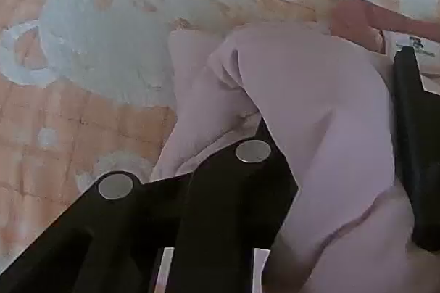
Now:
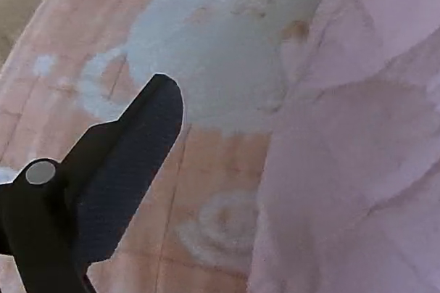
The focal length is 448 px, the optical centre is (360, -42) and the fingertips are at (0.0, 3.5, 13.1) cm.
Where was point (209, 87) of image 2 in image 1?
[105, 64]
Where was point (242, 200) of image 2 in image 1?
[129, 160]
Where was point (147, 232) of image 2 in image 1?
[50, 180]
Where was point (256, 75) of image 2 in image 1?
[146, 59]
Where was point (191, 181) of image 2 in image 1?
[87, 141]
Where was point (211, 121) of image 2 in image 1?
[105, 92]
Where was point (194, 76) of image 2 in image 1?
[94, 53]
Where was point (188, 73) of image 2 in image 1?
[89, 50]
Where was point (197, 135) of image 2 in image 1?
[93, 103]
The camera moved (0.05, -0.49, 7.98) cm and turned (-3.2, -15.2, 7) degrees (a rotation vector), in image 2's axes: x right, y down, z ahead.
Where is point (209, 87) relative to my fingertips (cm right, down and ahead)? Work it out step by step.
Match in image 1: (105, 64)
Lens distortion: too large to triangulate
Estimated depth ≈ 34.3 cm
Right of the camera ≈ -12.5 cm
Down from the camera ≈ 10.6 cm
From the fingertips = (right, down, depth) - fingertips = (-12.5, 10.6, 34.3) - (0.0, 3.5, 13.1) = (-12.5, 7.1, 21.2) cm
If I closed now, would that point be between the fingertips? no
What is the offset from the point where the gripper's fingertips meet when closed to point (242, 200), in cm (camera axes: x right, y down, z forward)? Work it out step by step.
Match in image 1: (129, 160)
Lens distortion: too large to triangulate
Estimated depth ≈ 27.4 cm
Right of the camera ≈ -8.3 cm
Down from the camera ≈ 17.0 cm
From the fingertips = (right, down, depth) - fingertips = (-8.3, 17.0, 27.4) - (0.0, 3.5, 13.1) = (-8.3, 13.5, 14.3) cm
If I closed now, would that point be between the fingertips? no
